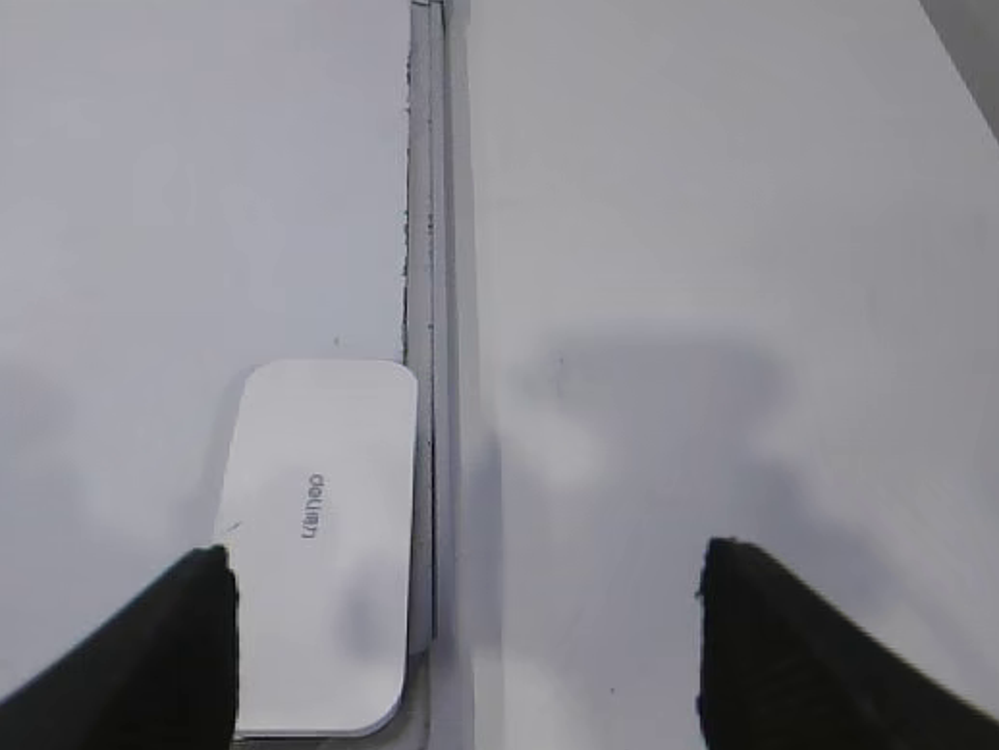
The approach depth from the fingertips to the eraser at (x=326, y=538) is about 0.146 metres.
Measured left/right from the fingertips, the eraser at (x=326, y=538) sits 0.040 metres to the left.
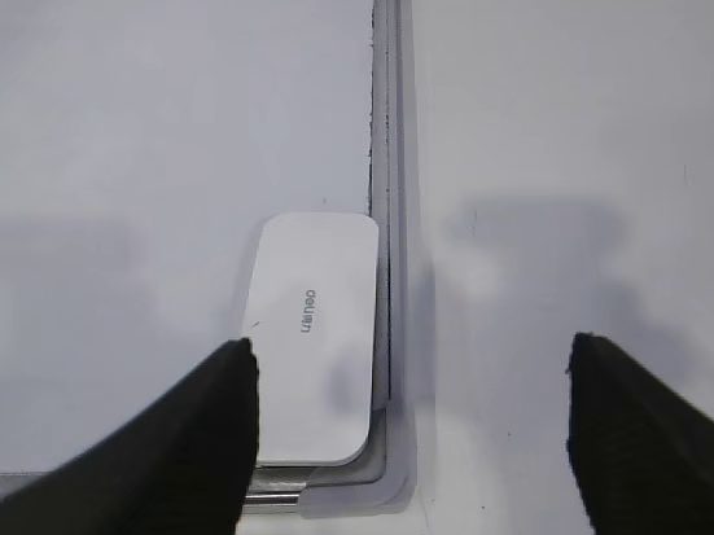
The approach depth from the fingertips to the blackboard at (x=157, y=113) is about 0.325 metres.
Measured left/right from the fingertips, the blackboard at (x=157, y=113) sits 0.162 metres to the left.
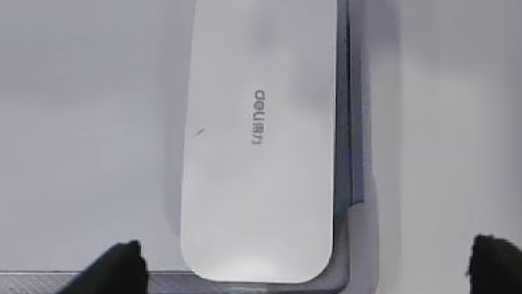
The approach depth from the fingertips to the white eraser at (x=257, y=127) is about 0.140 metres.
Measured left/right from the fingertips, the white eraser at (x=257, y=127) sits 0.016 metres to the left.
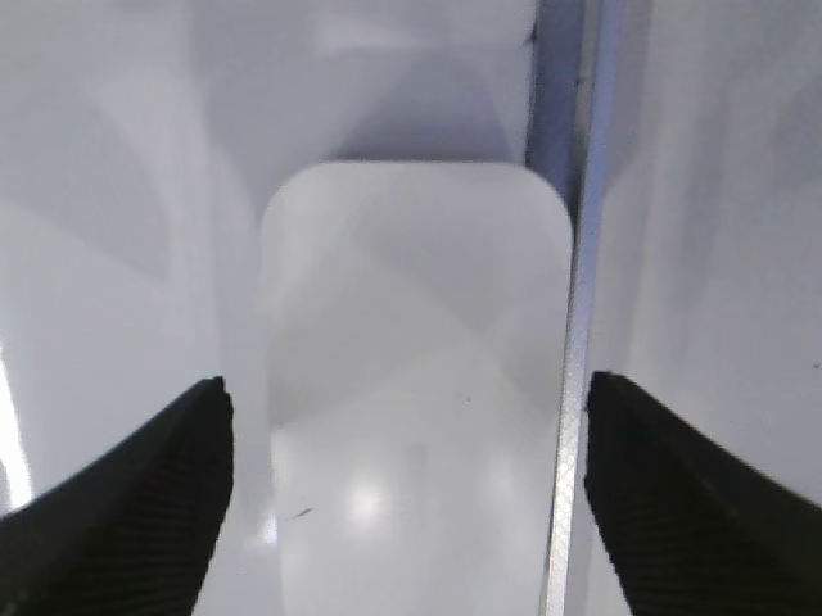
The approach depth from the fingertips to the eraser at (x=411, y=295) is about 0.013 metres.
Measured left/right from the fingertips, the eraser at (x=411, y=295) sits 0.001 metres to the right.
